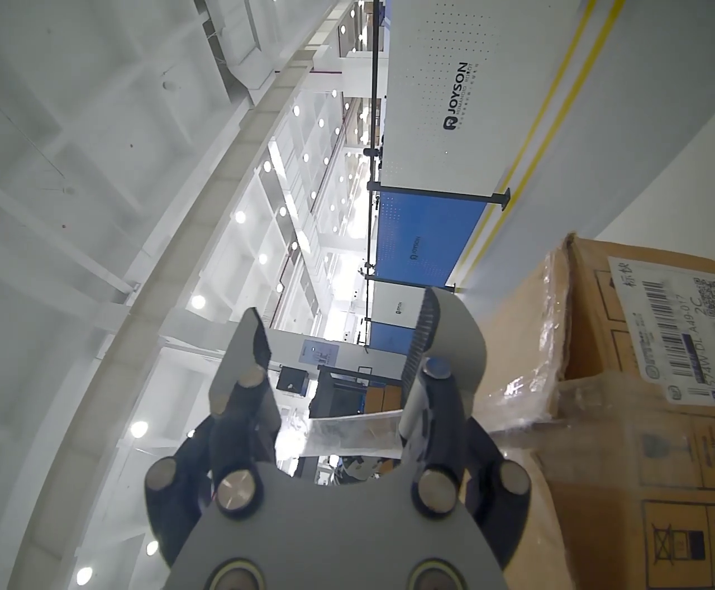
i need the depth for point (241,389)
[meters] 0.083m
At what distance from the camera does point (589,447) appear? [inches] 3.9in
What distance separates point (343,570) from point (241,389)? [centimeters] 5.2cm
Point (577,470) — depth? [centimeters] 10.2cm
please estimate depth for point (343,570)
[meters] 0.046m
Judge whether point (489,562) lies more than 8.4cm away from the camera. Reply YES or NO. NO
